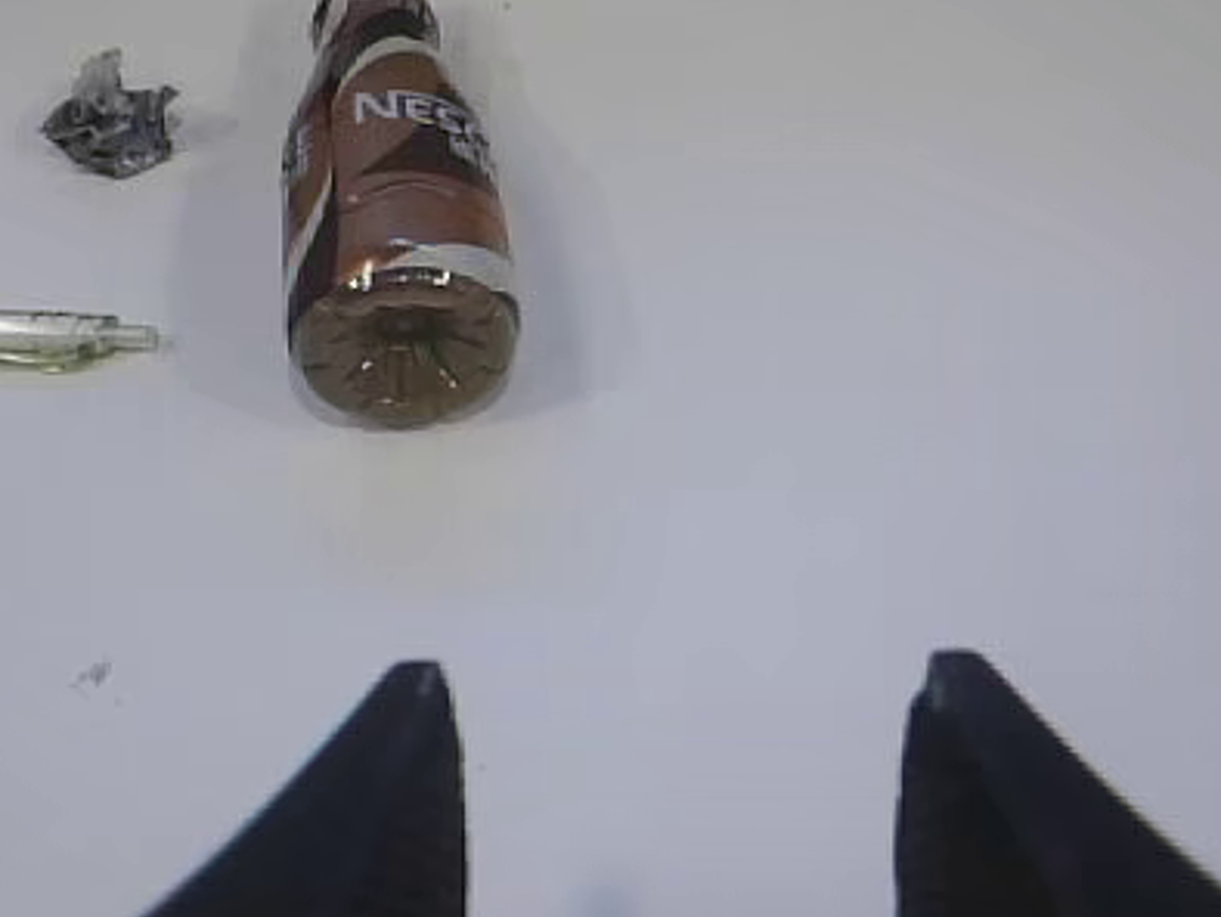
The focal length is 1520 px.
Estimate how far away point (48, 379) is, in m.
0.406
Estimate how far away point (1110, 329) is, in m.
0.439
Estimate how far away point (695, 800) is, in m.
0.344
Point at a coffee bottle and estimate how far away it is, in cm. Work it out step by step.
Location: (398, 255)
Edges: (286, 185), (494, 185)
Size in the image = 494 − 286 = 208 px
Real size ≈ 5.3 cm
Depth = focal length × real size / size in the image = 1520 × 5.3 / 208 = 38.7 cm
